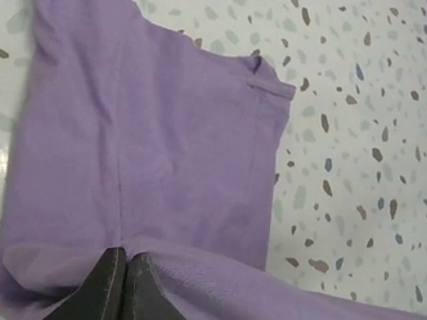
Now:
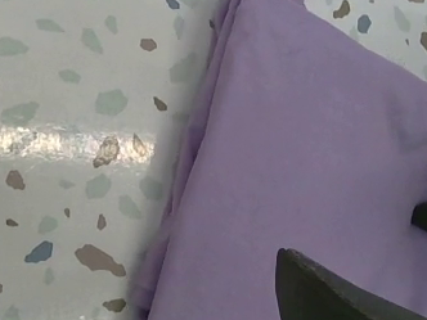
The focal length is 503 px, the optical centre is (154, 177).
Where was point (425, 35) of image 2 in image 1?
out of view
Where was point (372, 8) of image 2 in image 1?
out of view
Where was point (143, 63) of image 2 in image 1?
out of view
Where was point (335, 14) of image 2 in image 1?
out of view
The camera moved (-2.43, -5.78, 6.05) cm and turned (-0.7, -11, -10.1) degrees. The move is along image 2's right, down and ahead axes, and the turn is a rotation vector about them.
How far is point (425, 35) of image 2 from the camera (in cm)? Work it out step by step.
In image 1: out of view, so can't triangulate
Estimated depth ≈ 39.3 cm
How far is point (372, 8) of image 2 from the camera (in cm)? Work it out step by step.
In image 1: out of view, so can't triangulate
Estimated depth ≈ 37.0 cm
